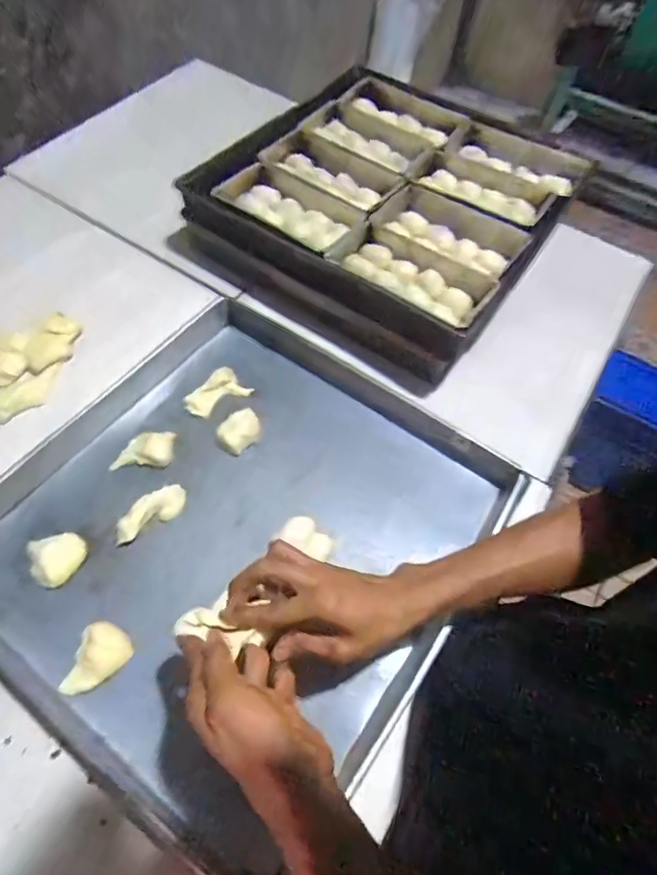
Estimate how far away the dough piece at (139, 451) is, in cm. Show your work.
Endpoints: (114, 460), (173, 457)
Real size ≈ 6.9 cm
Size in the image = √((173 - 114)² + (460 - 457)²) = 59 px
Focal length ≈ 480 px
Depth = focal length × real size / size in the image = 480 × 6.9 / 59 = 56.1 cm
